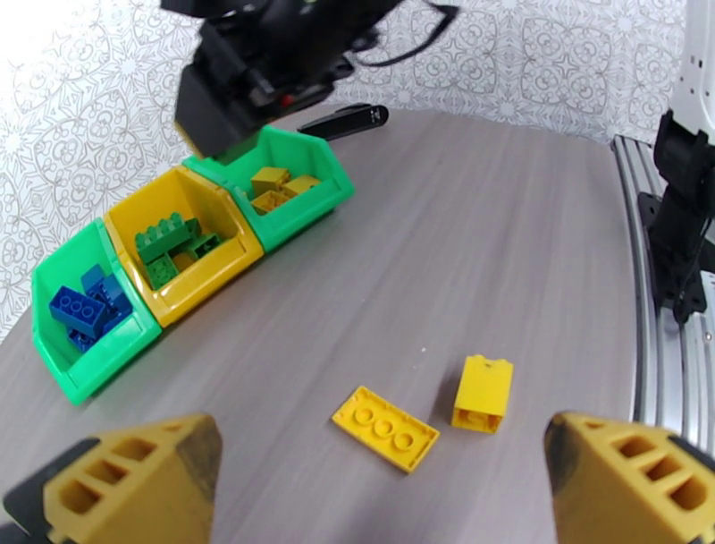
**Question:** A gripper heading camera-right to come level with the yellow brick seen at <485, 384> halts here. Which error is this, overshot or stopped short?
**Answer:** Stopped short

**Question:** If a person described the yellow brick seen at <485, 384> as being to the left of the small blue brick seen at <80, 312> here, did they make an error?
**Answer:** Yes

